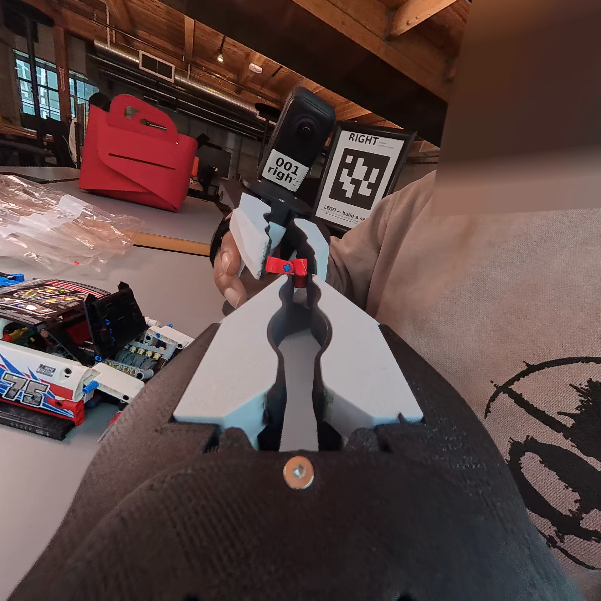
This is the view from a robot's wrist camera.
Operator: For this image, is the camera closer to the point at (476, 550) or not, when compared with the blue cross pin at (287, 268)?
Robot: Yes.
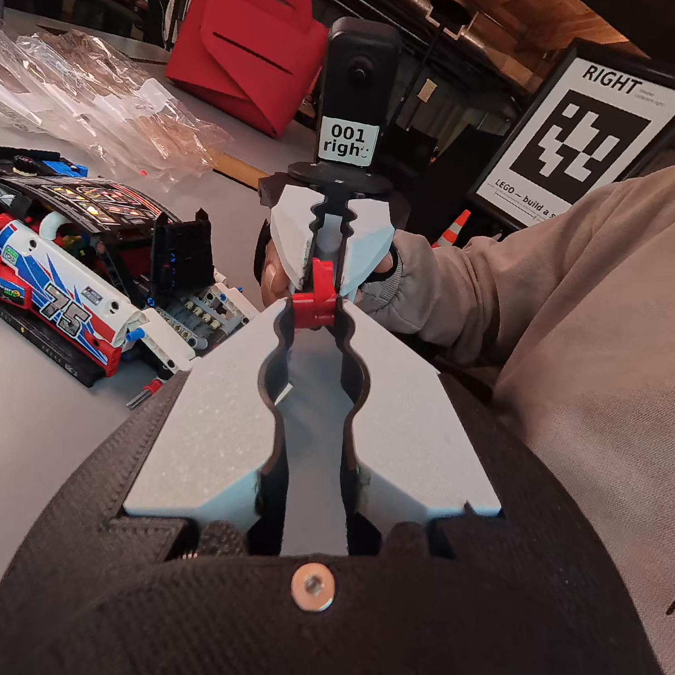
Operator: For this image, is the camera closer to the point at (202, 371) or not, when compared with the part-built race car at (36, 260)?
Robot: Yes.
